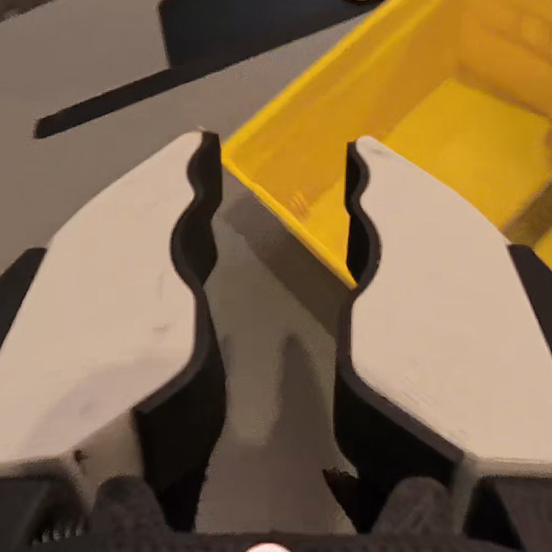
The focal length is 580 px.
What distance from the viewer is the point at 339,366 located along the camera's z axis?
0.253 feet

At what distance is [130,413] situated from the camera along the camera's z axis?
7.2 cm

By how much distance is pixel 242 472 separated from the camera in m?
0.371

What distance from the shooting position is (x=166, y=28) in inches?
20.65

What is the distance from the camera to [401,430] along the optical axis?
0.231ft

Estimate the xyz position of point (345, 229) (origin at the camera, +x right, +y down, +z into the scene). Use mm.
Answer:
(49, -35, 401)

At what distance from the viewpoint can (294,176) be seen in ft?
1.237

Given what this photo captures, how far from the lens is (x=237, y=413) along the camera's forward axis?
1.259 feet

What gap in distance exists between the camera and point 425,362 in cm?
7.7

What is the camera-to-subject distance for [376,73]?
36.8 centimetres
